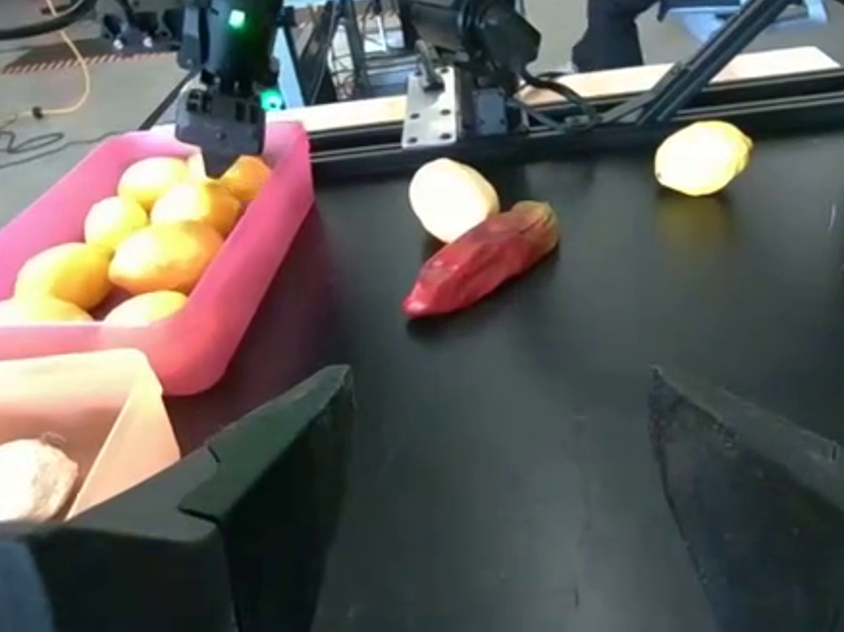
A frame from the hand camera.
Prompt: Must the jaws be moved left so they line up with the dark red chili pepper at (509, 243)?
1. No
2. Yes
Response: 1.

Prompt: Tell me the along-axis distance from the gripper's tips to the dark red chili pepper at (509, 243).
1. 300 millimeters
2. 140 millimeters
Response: 1.

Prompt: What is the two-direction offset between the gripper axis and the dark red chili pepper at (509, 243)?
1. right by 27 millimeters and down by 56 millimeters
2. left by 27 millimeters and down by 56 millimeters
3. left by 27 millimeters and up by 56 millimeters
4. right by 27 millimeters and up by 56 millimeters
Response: 1.

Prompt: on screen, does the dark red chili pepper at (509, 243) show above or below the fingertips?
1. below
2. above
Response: 2.

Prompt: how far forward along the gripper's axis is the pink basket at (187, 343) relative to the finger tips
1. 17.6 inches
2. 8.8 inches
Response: 2.

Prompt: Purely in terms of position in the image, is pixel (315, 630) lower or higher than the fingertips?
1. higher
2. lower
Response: 2.

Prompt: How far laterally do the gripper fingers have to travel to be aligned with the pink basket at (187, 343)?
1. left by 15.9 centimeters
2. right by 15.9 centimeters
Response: 1.

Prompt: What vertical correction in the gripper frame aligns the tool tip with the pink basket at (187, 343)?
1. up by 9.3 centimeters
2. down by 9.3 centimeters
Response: 2.

